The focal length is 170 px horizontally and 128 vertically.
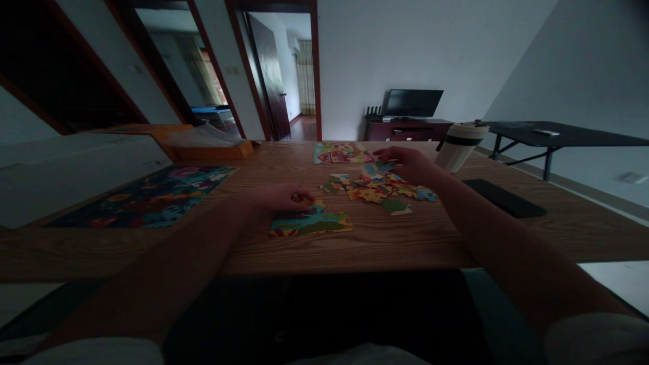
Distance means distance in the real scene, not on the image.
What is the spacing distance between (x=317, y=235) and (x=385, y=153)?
244 millimetres

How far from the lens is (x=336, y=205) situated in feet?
1.253

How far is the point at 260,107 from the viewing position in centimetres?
245.9

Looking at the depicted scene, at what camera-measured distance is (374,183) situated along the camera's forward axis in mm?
456

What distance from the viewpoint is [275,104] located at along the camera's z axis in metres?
2.813

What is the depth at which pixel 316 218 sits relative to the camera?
0.343 meters

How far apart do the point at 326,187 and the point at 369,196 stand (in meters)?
0.121

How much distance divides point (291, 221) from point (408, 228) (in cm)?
22.9

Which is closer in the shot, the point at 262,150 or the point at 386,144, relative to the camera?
the point at 262,150

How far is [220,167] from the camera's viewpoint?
1.895 feet

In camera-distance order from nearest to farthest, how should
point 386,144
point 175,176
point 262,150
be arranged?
1. point 175,176
2. point 262,150
3. point 386,144

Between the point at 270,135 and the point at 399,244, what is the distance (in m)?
3.070

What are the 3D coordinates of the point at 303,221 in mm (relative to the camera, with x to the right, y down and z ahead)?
(-42, 105, 338)

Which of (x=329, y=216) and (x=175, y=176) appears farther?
(x=175, y=176)

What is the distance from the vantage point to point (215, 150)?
623mm

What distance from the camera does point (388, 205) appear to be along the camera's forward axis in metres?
0.376

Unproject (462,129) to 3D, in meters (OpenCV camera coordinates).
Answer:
(0.379, -0.194, 0.429)

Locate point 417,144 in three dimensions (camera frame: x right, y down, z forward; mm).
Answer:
(529, -288, 905)

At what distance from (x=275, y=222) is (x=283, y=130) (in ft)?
10.855

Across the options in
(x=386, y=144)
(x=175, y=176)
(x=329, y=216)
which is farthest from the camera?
(x=386, y=144)

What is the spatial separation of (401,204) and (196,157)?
71.2 centimetres

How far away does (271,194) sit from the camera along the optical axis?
0.329 m

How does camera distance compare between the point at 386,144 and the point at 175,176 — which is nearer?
the point at 175,176
